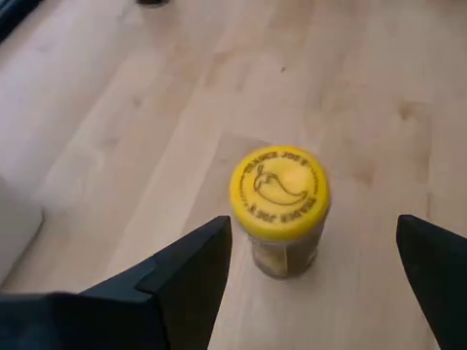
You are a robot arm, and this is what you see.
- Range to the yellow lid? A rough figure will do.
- About 143 millimeters from the camera.
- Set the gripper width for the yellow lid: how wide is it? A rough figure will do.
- Just about 46 millimeters.
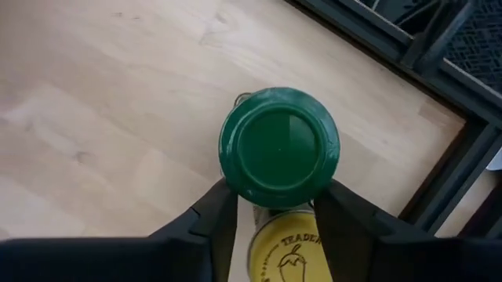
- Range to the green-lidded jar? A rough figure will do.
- About 87 millimeters from the camera.
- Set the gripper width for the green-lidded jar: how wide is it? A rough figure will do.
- Just about 42 millimeters.
